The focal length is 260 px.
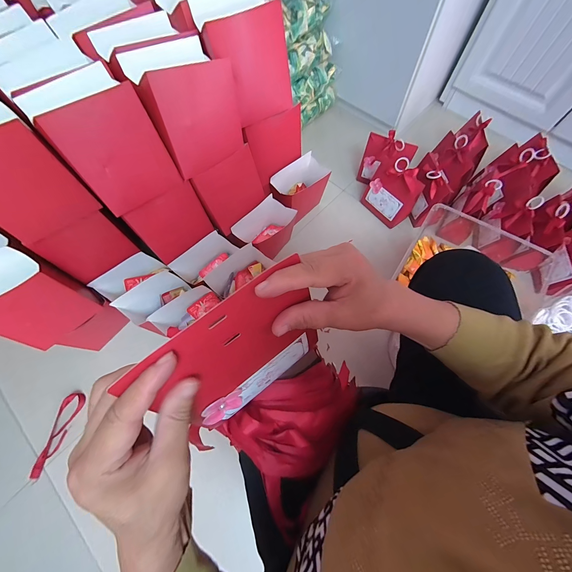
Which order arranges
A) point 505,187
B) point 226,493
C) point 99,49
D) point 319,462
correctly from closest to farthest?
1. point 319,462
2. point 99,49
3. point 226,493
4. point 505,187

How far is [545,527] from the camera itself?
0.155 meters

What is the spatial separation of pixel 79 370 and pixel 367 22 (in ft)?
5.463

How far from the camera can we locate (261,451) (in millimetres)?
304

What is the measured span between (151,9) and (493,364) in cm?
78.1

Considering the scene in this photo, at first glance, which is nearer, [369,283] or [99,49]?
[369,283]

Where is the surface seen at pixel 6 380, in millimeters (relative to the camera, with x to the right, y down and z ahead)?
(-863, 293, 794)

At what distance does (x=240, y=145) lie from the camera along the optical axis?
563mm

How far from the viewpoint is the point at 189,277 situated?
749 millimetres

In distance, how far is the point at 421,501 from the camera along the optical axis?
0.197m

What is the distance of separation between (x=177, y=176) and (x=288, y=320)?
0.465 meters

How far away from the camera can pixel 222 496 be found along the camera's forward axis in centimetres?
59.7

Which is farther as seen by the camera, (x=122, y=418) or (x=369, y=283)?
(x=369, y=283)

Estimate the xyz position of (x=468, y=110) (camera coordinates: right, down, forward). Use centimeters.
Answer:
(71.0, -68.1, 100.2)

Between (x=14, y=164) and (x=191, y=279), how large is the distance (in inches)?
16.46

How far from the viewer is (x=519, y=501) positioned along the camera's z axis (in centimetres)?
16.9

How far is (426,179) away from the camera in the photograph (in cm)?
76.3

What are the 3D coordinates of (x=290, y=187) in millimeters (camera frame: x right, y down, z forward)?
(16, -331, 861)

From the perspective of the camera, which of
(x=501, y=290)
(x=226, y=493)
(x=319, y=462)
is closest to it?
(x=319, y=462)

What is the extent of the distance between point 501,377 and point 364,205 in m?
0.758

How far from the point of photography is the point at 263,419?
0.308 m

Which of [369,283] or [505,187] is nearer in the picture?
[369,283]

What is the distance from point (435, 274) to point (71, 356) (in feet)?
4.347
